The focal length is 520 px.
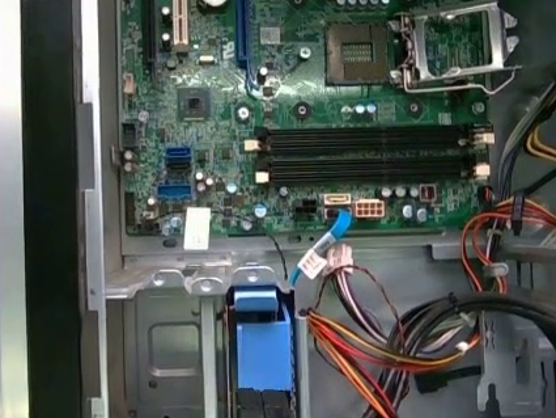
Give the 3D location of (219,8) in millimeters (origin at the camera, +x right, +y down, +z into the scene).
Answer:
(-39, -133, 340)

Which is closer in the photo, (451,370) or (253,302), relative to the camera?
(253,302)

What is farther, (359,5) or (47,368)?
(359,5)

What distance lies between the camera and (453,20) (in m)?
0.352

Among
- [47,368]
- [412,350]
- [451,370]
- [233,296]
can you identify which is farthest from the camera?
[451,370]

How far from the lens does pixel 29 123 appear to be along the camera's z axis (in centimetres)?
17.7

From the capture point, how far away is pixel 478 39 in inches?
13.78

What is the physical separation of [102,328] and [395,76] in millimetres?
255

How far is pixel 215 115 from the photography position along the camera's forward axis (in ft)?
1.109

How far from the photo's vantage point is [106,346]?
0.610ft

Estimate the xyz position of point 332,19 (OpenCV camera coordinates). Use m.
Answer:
(0.036, -0.126, 0.348)

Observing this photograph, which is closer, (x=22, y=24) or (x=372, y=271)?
(x=22, y=24)

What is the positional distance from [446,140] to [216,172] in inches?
5.97

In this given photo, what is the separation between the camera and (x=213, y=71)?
0.339 meters

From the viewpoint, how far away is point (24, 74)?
0.177 meters

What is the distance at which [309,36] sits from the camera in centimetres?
34.6

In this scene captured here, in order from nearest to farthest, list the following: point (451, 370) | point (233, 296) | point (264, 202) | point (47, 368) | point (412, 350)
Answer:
point (47, 368), point (233, 296), point (412, 350), point (264, 202), point (451, 370)

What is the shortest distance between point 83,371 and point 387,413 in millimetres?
176

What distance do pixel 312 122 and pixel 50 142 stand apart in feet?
0.654

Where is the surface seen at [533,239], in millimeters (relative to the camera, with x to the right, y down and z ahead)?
(150, 18, 319)

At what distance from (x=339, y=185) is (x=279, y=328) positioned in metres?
0.160

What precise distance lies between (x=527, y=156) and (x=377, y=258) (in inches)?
4.94

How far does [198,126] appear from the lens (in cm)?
33.7
